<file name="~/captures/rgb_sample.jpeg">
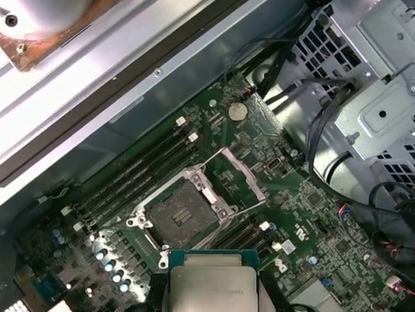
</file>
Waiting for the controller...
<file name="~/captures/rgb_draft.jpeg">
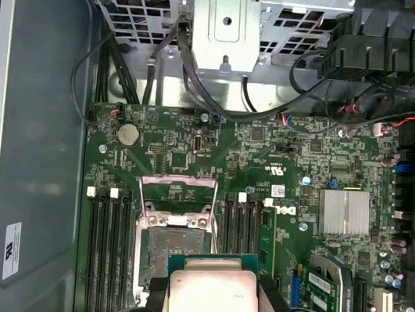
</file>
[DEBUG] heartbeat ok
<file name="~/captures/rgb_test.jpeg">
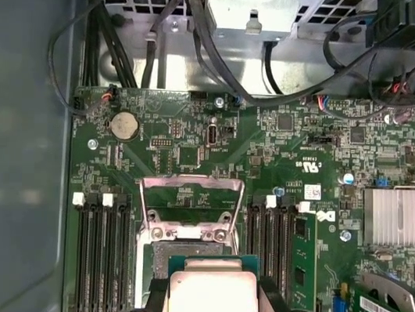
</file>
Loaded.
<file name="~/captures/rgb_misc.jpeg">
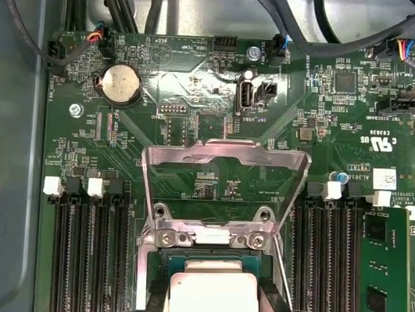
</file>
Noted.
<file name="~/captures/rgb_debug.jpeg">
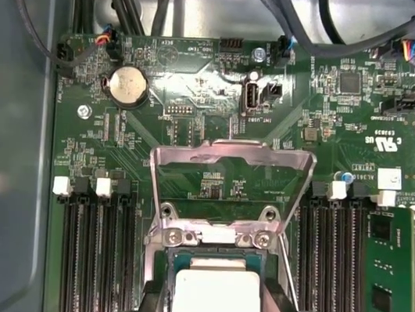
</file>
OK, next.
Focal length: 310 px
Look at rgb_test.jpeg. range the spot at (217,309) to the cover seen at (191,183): 0.10 m
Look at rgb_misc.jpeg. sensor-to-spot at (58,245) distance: 0.15 m
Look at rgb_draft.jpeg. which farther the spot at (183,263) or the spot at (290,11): the spot at (290,11)
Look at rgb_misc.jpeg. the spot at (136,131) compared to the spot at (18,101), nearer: the spot at (18,101)
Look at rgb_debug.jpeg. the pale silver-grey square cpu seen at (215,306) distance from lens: 0.15 m
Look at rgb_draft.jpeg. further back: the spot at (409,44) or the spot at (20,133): the spot at (409,44)
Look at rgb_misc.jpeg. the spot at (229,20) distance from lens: 0.19 m
